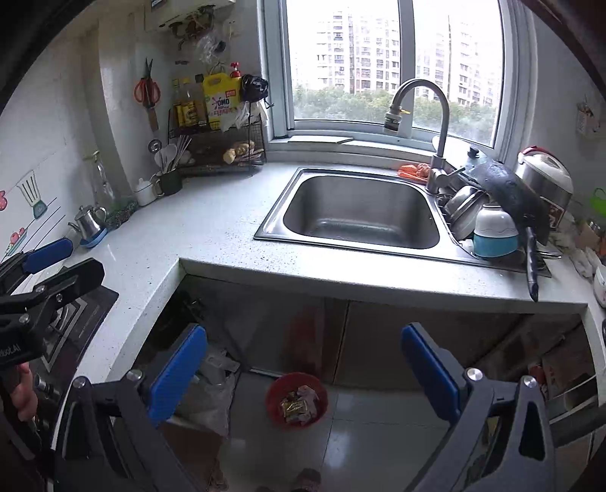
Query: How far is the point at column 289, row 327 from me, looking through this camera, in cm? Round it. Digits only.
Result: 56
Query: Distance of the point at column 399, row 270 relative to the point at column 252, row 145, in cm? Round it. Digits only.
Result: 65
Query: please estimate depth for the point at column 214, row 391
[cm] Round it. Digits only.
Result: 75
Query: Check: the point at column 186, row 254 nearer than 20 centimetres to camera?
Result: Nope
Query: Which is more close to camera, the point at column 149, row 117 or the point at column 285, row 393?
Result: point at column 149, row 117
Query: camera to the point at column 252, row 145 longer than camera to the point at column 399, row 270?
Result: Yep
Query: From the point at column 214, row 391, how far is the point at column 149, row 117, in cm? Round it. Digits only.
Result: 106
